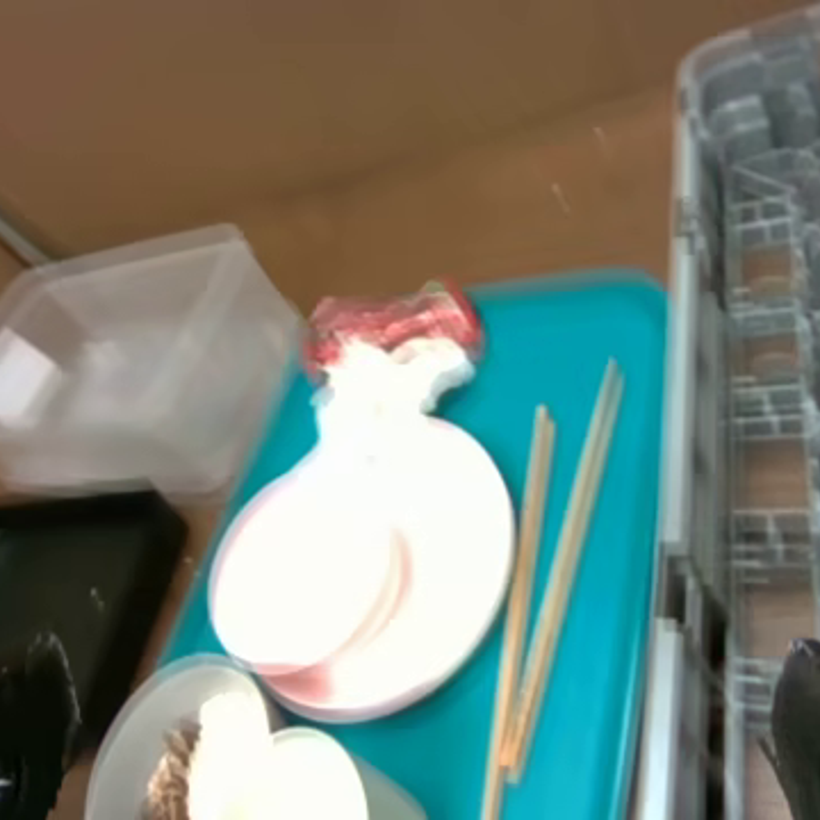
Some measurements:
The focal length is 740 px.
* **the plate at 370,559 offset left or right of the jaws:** 3 cm left
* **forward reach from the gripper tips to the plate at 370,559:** 29 cm
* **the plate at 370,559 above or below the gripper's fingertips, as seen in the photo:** above
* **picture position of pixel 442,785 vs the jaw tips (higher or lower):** lower
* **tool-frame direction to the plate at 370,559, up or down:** down
